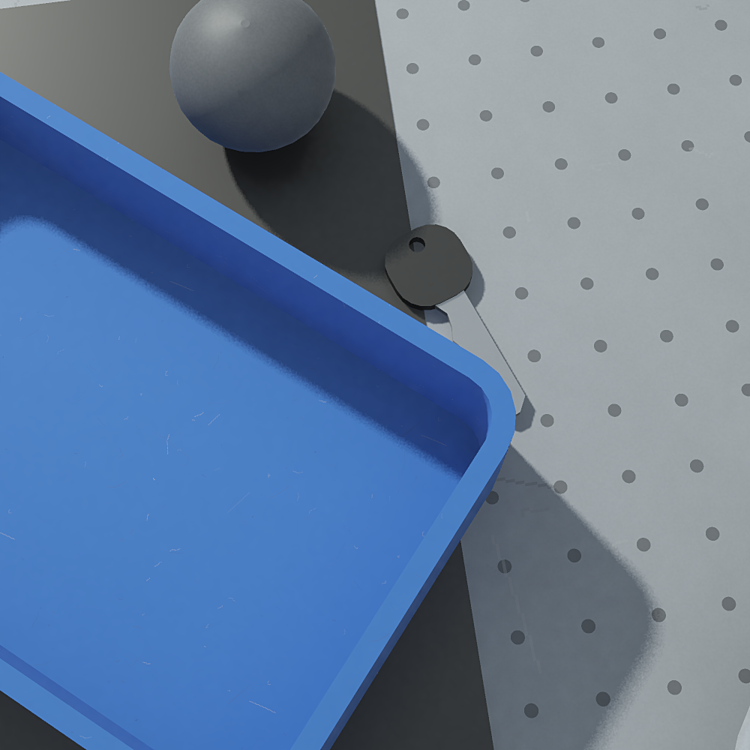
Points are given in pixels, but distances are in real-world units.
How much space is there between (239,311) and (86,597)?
7.6cm

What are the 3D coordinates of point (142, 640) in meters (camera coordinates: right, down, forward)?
(-0.052, 0.059, 0.300)

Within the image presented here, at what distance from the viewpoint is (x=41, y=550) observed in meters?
0.306

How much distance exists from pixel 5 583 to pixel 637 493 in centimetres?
14.6

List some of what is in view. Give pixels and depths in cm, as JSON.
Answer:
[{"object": "key", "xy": [445, 292], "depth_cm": 32.4}]

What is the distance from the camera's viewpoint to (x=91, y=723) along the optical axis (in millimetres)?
263

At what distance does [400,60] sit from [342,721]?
16.8cm

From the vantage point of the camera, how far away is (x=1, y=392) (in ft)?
1.040

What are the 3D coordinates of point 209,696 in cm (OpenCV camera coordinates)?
(-3.6, 7.1, 29.6)

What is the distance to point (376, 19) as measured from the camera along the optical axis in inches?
13.77

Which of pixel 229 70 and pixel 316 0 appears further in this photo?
pixel 316 0

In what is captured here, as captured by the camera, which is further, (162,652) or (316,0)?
(316,0)

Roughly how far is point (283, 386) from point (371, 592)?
0.053 m

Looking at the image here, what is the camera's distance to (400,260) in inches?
12.85

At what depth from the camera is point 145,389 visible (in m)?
0.317

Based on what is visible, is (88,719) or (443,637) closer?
(88,719)

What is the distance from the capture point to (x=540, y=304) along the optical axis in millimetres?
327

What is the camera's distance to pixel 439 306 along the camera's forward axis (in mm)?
324
